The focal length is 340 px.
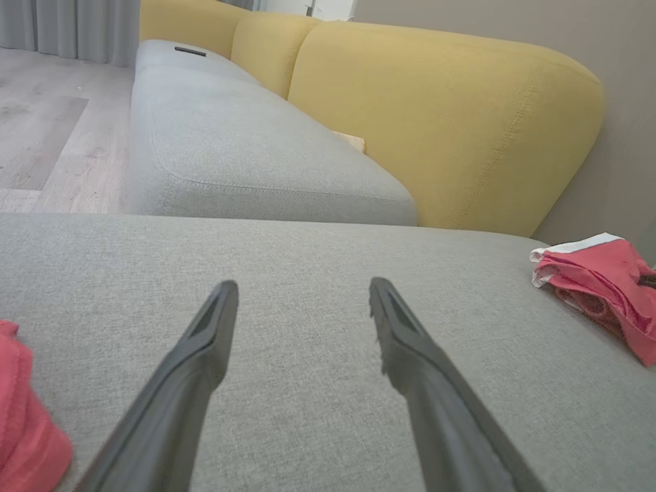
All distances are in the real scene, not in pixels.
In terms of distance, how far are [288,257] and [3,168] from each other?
3.989 ft

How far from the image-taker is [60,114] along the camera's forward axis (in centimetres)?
147.9

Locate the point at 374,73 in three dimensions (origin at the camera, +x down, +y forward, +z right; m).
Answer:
(-0.500, 0.997, 0.134)

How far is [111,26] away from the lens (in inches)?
106.64

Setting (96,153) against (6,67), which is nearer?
(96,153)

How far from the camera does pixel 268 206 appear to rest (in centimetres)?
56.0

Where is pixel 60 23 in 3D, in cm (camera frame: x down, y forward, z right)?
(-182.4, 252.8, -217.2)

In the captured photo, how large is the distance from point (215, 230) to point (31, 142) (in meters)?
1.36

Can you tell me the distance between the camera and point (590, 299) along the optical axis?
378 millimetres

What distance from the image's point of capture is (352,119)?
42.43 inches

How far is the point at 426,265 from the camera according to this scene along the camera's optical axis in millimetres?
365

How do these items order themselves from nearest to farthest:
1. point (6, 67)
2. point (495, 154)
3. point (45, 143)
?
point (495, 154), point (45, 143), point (6, 67)

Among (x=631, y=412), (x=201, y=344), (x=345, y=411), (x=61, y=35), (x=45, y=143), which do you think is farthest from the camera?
(x=61, y=35)

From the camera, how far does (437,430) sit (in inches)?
2.49

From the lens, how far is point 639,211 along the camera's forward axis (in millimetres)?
721

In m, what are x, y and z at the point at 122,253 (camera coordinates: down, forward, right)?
(0.006, 0.243, -0.157)

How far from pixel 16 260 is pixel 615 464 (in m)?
0.42

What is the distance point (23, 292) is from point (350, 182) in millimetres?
556

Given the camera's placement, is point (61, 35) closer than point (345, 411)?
No

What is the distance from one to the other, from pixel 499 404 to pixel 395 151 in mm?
769

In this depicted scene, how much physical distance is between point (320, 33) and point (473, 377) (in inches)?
56.55

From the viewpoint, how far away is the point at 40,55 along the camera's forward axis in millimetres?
2462

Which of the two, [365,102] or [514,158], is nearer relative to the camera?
[514,158]
